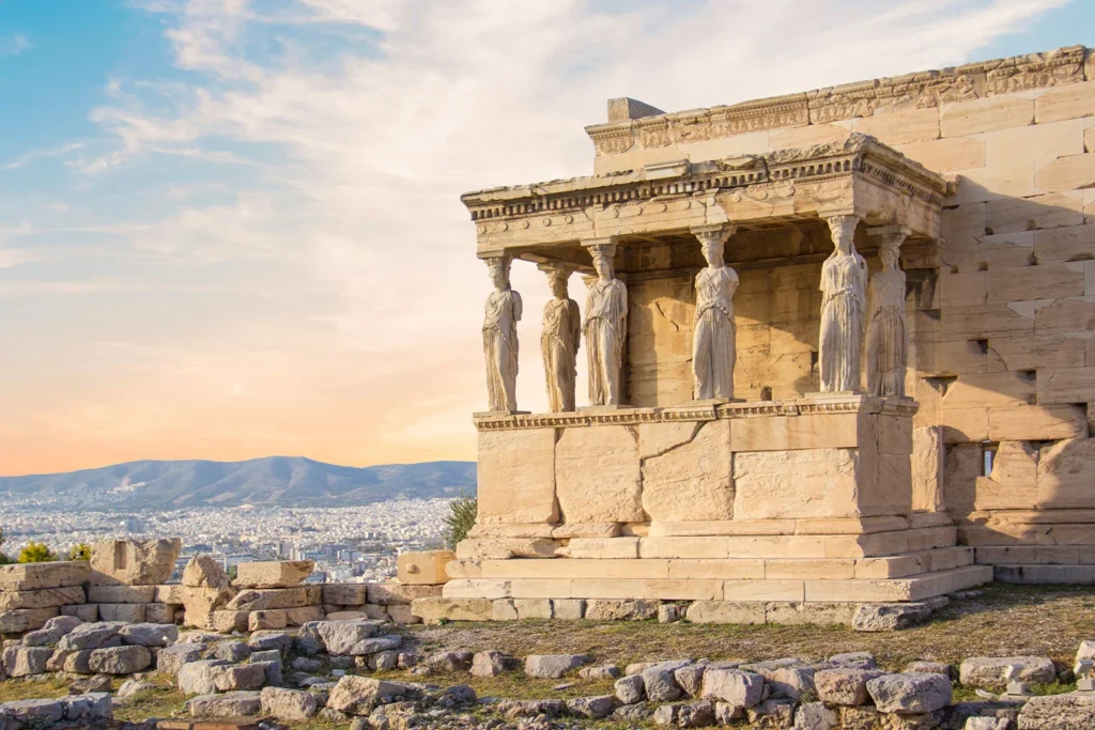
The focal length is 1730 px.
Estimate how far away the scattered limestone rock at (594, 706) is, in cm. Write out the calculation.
Edge pixels: (568, 709), (617, 705)
Physical size ≈ 38.0 cm
Apparent size = √((617 − 568)² + (709 − 705)²) = 49 px
Depth = focal length × physical size ÷ apparent size = 1730 × 38.0 ÷ 49 = 1341.6 cm
